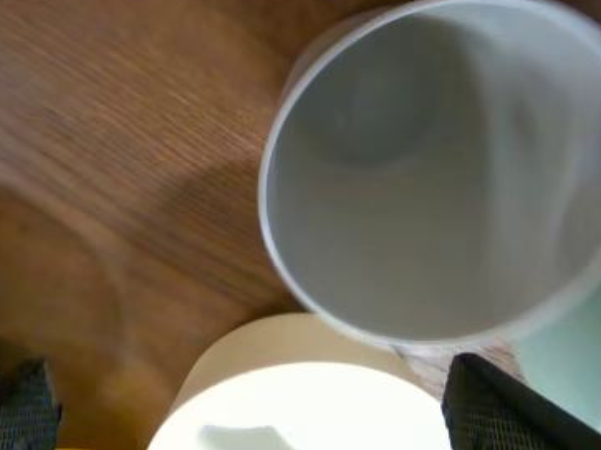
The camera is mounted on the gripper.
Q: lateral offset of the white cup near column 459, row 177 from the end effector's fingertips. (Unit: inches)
2.4 right
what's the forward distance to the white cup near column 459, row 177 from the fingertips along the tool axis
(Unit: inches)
3.0
